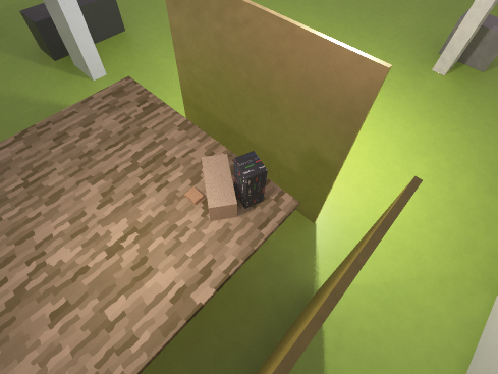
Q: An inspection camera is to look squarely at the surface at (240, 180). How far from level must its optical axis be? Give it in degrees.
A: ~0°.
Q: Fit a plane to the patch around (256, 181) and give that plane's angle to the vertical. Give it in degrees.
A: ~0°.
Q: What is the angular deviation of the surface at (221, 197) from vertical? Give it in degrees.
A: ~90°.
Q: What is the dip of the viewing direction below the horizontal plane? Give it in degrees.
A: ~56°.
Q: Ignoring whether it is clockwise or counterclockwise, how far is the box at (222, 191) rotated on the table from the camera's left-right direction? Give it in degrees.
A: ~79°.
